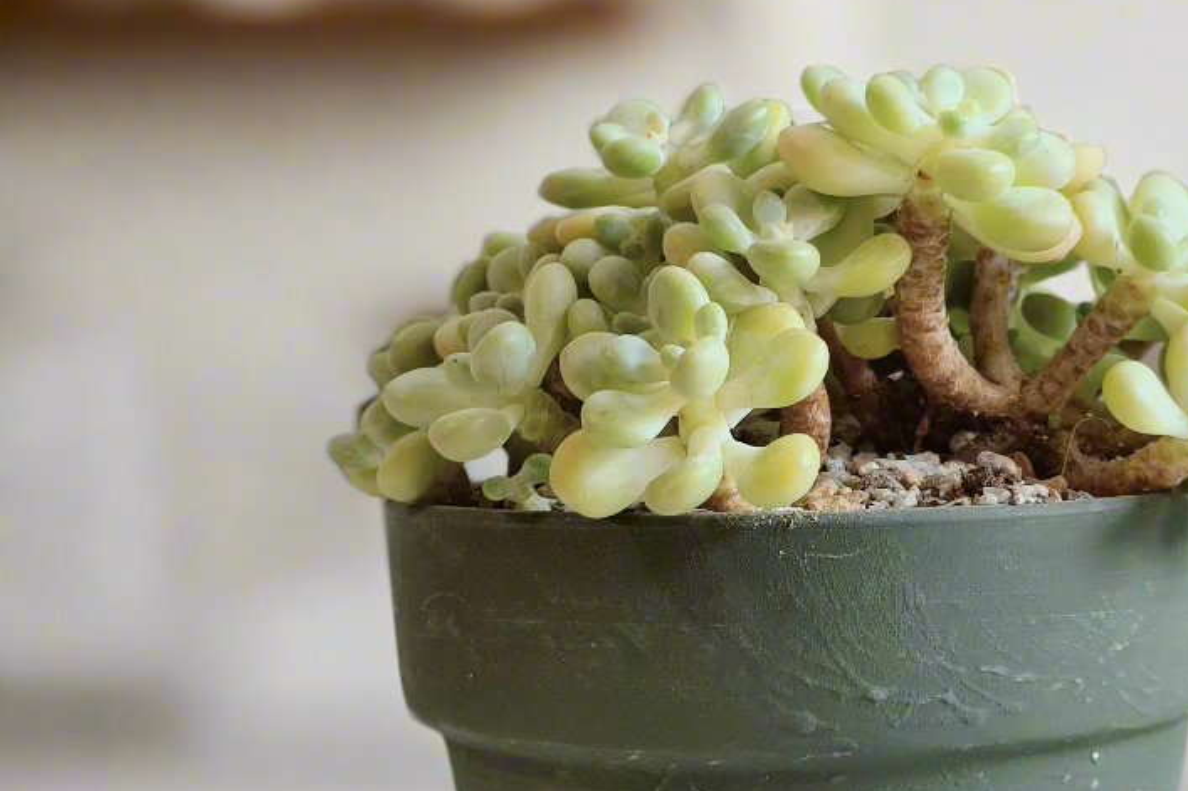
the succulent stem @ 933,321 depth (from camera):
0.389 m
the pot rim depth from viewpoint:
0.370 m
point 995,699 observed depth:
0.373 m
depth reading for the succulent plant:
0.403 m
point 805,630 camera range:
0.369 m
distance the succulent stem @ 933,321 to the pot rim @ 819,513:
0.034 m
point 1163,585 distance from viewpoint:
0.388 m
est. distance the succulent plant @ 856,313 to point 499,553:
0.058 m
